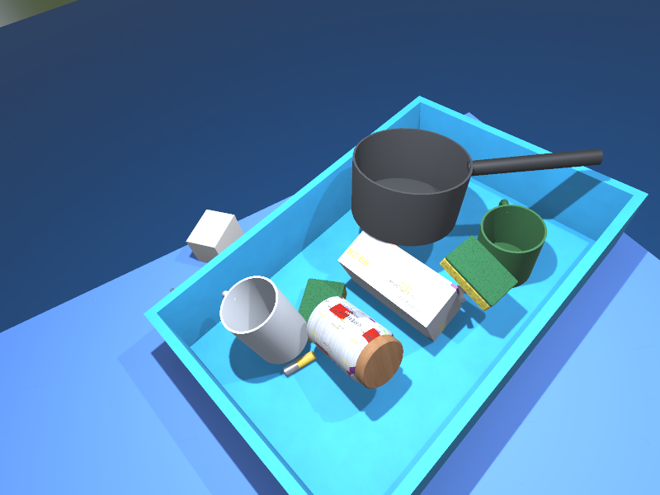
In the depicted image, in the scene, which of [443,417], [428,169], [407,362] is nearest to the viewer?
[443,417]

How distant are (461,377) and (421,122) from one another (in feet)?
1.555

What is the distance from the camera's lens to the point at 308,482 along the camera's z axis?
0.554 m

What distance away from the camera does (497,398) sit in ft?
1.922

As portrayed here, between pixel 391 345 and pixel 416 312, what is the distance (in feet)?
0.241

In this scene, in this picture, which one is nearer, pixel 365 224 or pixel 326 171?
pixel 365 224

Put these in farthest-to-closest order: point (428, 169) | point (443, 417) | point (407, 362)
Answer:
point (428, 169)
point (407, 362)
point (443, 417)

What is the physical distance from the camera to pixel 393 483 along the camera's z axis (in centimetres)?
54.1

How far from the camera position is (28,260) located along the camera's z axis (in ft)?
6.920

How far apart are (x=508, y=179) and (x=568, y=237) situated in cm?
13.7

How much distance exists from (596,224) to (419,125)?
352 millimetres

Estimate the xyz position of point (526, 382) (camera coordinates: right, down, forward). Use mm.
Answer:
(269, 184, 592)

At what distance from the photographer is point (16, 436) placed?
64.7cm

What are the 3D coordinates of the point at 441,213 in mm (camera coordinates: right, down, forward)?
(152, -47, 590)

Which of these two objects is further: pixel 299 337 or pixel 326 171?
pixel 326 171

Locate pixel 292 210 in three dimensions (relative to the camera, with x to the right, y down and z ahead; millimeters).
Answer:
(-60, -59, 693)

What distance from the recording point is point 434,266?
718 millimetres

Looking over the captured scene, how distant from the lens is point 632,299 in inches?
25.25

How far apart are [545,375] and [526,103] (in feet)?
6.780

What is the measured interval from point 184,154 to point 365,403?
7.046 feet

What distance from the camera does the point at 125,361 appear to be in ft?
2.284

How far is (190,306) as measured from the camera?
64.1 centimetres
